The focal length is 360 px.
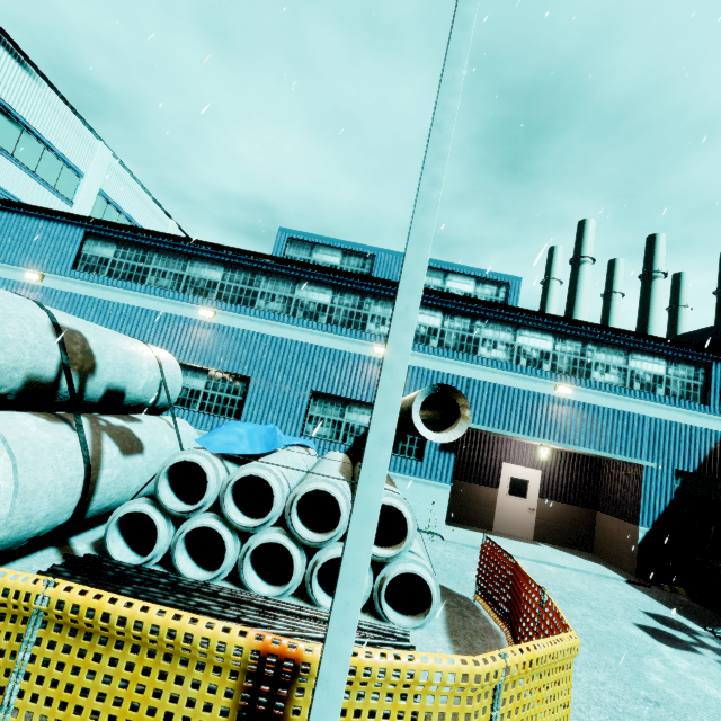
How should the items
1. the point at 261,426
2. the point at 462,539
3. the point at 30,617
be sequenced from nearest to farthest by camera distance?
the point at 30,617
the point at 261,426
the point at 462,539

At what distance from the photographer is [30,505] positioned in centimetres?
464

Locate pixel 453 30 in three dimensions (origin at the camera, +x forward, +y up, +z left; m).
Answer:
(2.97, 2.71, -0.77)

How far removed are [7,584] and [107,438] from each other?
415 cm

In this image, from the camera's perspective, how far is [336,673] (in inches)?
86.0

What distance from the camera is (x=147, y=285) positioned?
12.4 meters

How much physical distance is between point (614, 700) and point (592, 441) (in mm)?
8200

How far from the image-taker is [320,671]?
2.18 metres

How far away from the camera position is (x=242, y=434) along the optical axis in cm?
695

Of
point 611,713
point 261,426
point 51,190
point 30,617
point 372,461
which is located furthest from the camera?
point 51,190

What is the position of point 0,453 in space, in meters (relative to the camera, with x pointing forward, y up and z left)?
(4.47, -1.15, 4.46)

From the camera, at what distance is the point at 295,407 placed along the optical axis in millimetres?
11711

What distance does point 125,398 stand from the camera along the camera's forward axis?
7895 mm

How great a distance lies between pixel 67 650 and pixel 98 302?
1158cm

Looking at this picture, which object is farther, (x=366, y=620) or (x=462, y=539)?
(x=462, y=539)

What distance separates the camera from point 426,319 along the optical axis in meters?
12.4

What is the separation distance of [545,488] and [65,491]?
46.2 feet

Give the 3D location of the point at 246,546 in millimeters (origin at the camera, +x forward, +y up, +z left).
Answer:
(5734, -2966, 1819)

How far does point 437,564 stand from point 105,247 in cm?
1453

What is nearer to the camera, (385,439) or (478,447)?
(385,439)

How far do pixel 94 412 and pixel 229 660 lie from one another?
6.74 m

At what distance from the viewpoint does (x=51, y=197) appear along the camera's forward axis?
1825 cm
